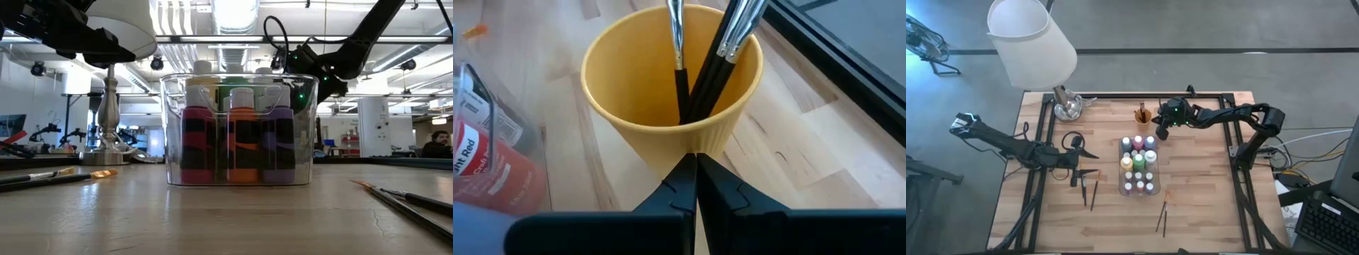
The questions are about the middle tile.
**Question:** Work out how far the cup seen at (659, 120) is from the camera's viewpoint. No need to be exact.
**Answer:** 7 inches

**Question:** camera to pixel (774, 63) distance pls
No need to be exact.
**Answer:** 9 inches

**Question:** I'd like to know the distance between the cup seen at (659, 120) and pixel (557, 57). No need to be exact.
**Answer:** 7 inches

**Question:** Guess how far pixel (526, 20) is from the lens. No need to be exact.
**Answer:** 13 inches

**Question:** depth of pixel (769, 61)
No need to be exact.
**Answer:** 9 inches

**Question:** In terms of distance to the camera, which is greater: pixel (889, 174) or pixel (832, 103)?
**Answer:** pixel (832, 103)

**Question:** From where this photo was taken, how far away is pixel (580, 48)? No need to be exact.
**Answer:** 11 inches

